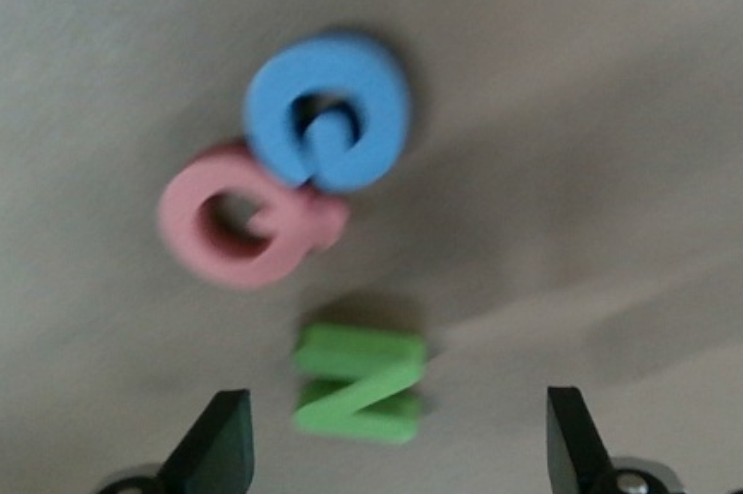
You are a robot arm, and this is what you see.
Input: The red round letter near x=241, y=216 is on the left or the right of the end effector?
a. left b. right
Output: a.
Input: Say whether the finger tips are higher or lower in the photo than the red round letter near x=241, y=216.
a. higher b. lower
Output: b.
